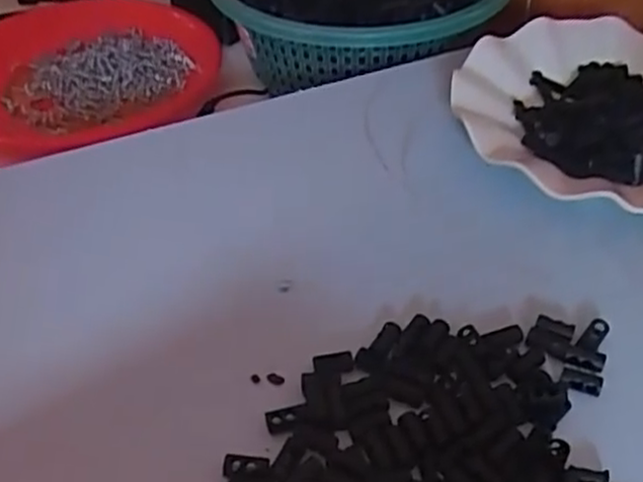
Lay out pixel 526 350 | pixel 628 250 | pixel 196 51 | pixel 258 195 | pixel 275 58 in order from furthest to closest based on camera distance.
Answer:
pixel 196 51
pixel 275 58
pixel 258 195
pixel 628 250
pixel 526 350

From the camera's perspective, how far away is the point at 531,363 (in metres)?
0.326

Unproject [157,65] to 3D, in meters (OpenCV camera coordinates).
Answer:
(-0.142, -0.152, 0.657)

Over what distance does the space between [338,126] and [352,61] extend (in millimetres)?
75

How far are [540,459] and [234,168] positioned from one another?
26.0 centimetres

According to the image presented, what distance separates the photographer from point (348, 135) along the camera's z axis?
459mm

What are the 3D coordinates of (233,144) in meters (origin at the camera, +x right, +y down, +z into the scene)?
(-0.055, -0.060, 0.466)

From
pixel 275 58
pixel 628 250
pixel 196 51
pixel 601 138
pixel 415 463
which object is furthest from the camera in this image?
pixel 196 51

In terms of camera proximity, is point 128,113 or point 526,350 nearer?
point 526,350

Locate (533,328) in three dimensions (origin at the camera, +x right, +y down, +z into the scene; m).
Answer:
(0.099, 0.041, 0.339)

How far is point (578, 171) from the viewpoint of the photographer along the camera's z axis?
41.0 centimetres

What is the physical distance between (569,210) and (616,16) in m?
0.194

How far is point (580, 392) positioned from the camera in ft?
1.036

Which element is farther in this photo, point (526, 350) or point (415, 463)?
point (526, 350)

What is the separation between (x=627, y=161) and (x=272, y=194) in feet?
0.690

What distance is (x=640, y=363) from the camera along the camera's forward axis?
0.329 m

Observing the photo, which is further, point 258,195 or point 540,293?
point 258,195

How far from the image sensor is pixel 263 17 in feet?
1.722

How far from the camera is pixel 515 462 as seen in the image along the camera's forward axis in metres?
0.289

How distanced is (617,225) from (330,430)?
0.185 m

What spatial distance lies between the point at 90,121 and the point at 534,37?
1.152 ft

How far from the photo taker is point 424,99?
0.471 meters

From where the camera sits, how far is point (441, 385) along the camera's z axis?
318 millimetres
